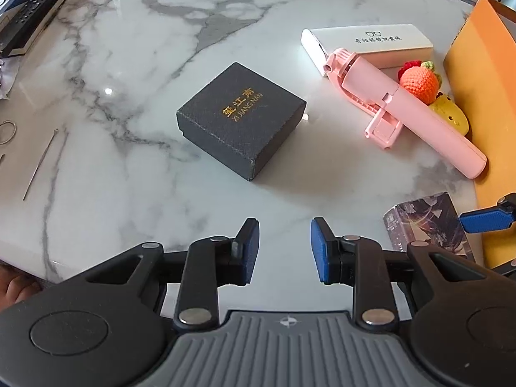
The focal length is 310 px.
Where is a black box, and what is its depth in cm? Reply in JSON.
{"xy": [241, 120], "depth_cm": 22.8}
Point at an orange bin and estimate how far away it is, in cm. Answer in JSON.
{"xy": [508, 106], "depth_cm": 23.3}
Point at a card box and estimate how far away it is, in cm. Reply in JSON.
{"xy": [429, 223], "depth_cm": 21.7}
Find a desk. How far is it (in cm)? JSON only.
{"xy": [212, 10], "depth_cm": 35.6}
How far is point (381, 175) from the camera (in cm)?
26.3
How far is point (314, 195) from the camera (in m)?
0.243
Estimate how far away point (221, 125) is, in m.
0.223
